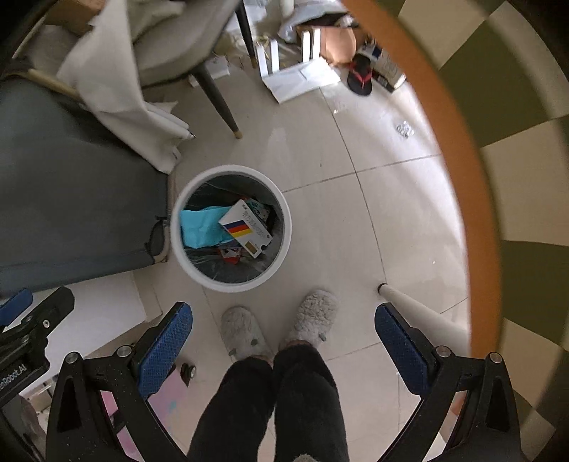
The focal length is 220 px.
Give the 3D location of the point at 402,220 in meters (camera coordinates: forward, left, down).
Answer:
(0.630, -0.381, -0.066)

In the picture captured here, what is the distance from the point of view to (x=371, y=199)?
63.4 cm

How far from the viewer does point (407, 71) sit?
0.129 m

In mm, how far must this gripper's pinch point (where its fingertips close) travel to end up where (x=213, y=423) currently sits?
390

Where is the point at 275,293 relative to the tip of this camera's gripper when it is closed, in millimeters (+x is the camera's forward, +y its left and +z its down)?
(536, 25, 125)

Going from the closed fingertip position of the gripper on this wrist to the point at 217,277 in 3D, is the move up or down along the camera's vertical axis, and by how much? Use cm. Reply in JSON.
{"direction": "down", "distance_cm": 3.9}

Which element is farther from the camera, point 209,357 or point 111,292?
point 209,357

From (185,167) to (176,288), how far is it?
0.418 metres

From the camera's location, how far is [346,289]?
65.3cm

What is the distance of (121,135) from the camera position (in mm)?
378

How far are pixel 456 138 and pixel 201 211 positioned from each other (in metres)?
0.427

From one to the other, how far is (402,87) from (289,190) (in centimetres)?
63.2

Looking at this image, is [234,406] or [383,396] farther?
[383,396]

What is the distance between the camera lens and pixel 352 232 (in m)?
0.644

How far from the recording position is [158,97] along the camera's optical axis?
66.1 cm

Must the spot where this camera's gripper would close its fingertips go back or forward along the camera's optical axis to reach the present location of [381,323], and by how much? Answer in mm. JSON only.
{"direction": "back", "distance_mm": 30}

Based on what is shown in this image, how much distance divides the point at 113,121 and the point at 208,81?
0.234m

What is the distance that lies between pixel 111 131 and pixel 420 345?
0.616 m

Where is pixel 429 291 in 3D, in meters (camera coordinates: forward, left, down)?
(0.634, -0.516, 0.177)

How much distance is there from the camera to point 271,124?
64.4 cm

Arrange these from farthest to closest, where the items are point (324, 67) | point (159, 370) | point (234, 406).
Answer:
point (324, 67) → point (234, 406) → point (159, 370)

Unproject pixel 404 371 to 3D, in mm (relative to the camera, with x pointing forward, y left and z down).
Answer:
(70, -51, 55)

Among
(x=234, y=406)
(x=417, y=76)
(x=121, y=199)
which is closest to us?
(x=417, y=76)

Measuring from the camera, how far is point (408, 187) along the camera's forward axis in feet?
2.043

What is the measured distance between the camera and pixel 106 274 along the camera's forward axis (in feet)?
1.287

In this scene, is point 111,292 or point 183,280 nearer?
point 111,292

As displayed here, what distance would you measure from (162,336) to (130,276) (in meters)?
0.695
